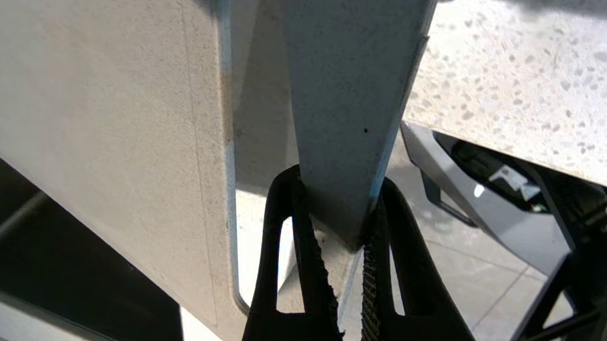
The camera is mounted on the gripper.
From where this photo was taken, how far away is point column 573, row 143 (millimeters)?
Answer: 197
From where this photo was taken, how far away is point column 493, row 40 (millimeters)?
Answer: 176
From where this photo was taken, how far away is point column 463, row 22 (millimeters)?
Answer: 177
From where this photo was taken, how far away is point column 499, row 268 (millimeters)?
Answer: 1310
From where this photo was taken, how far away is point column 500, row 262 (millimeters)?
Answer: 1298
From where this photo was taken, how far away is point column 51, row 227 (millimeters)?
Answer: 788
